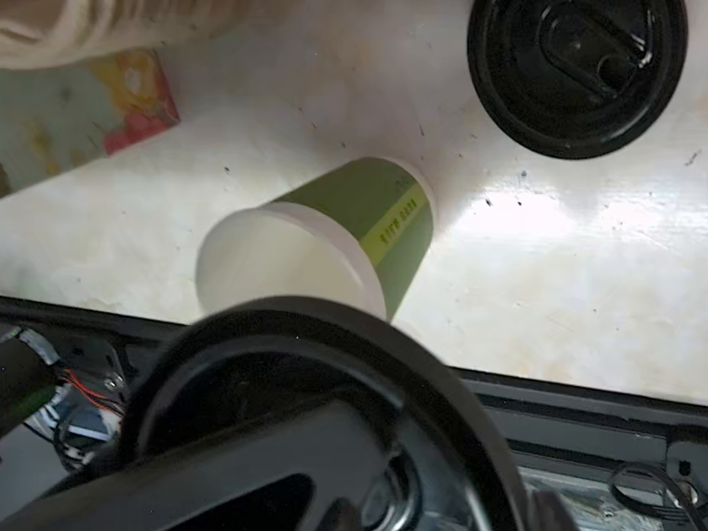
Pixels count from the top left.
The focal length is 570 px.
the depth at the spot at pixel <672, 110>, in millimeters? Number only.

241

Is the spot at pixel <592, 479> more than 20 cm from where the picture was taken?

yep

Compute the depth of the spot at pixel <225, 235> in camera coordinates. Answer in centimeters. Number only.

24.9

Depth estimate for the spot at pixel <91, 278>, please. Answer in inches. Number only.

19.6

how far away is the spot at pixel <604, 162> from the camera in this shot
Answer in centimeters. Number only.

26.6

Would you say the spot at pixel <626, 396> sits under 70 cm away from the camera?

yep

